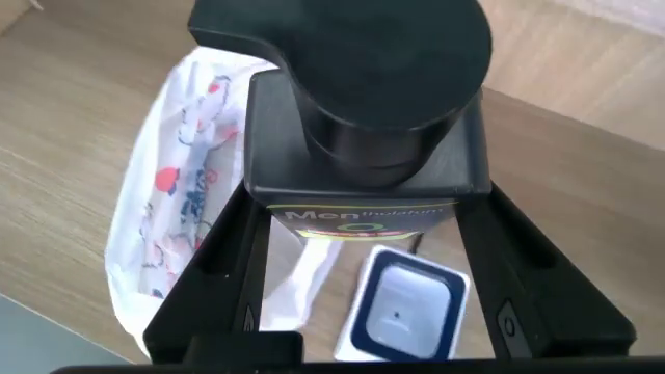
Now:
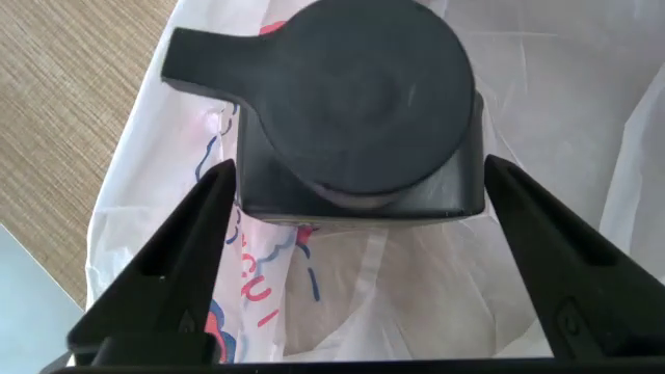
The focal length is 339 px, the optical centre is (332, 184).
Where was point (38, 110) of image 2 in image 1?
[32, 237]
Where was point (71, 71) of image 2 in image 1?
[50, 212]
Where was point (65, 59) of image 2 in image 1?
[46, 207]
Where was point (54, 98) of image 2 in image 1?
[42, 228]
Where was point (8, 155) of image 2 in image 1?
[15, 265]
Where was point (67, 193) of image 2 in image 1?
[56, 275]
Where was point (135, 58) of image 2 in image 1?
[88, 197]
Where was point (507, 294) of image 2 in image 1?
[288, 254]
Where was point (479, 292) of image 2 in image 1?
[276, 257]
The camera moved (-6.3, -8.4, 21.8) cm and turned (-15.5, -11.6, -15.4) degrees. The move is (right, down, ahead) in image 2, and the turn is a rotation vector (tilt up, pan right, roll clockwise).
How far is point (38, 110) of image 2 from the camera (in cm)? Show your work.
Same point in image 1: (32, 237)
Lens distortion: small
Corrected for the turn = (32, 237) rotated by (15.5, 11.6, 15.4) degrees = (140, 81)
Shift in x = 140 - 38 = 102 px
Pixels from centre = 140 - 332 = -192 px
Depth = (focal length * move right - pixels from centre * move ahead) / shift = (339 * (-6.3) - (-192) * 21.8) / 102 = (-2135.7 - (-4185.6)) / 102 = 2049.9 / 102 = 20.1 cm
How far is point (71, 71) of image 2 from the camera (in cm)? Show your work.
Same point in image 1: (50, 212)
Lens distortion: small
Corrected for the turn = (50, 212) rotated by (15.5, 11.6, 15.4) degrees = (156, 62)
Shift in x = 156 - 71 = 85 px
Pixels from centre = 156 - 332 = -176 px
Depth = (focal length * move right - pixels from centre * move ahead) / shift = (339 * (-6.3) - (-176) * 21.8) / 85 = (-2135.7 - (-3836.8)) / 85 = 1701.1 / 85 = 20.0 cm
